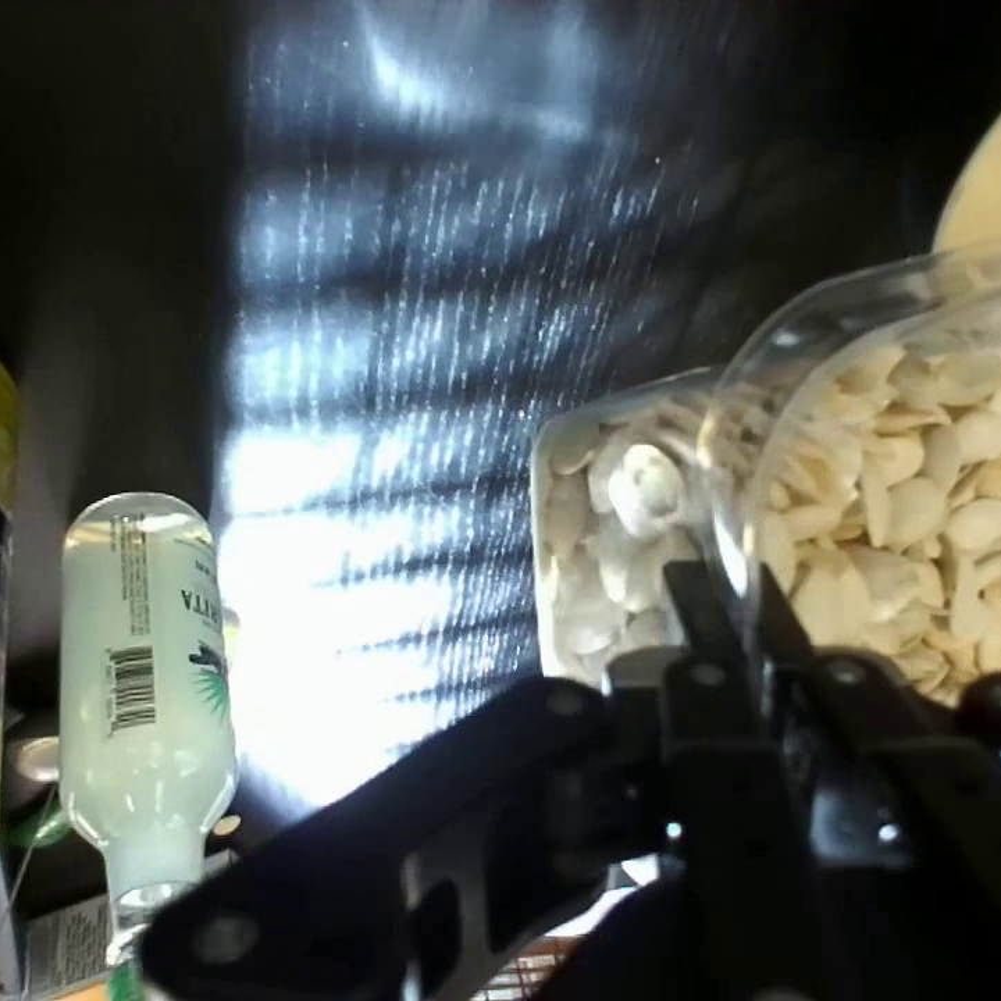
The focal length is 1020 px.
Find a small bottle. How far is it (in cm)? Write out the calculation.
Location: (146, 780)
Edge pixels: (60, 729), (231, 729)
Span in the image = 231 − 60 = 171 px
Actual span ≈ 4.7 cm
Distance = focal length × actual span / span in the image = 1020 × 4.7 / 171 = 28.0 cm
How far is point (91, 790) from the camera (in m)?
0.28
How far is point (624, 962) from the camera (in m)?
0.08
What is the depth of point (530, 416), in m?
0.37
